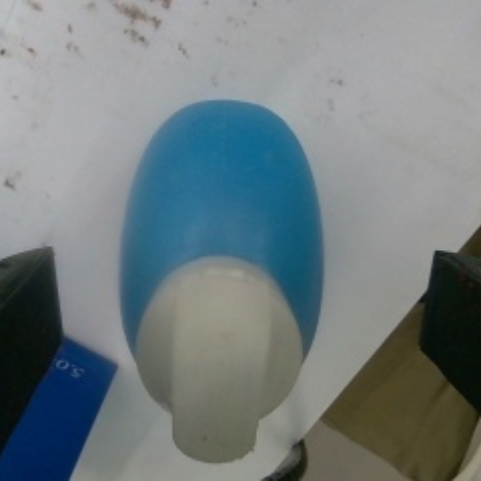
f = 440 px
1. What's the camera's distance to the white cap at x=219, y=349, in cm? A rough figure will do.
7 cm
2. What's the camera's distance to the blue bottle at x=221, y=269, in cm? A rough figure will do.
8 cm
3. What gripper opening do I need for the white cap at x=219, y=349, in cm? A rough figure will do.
3 cm
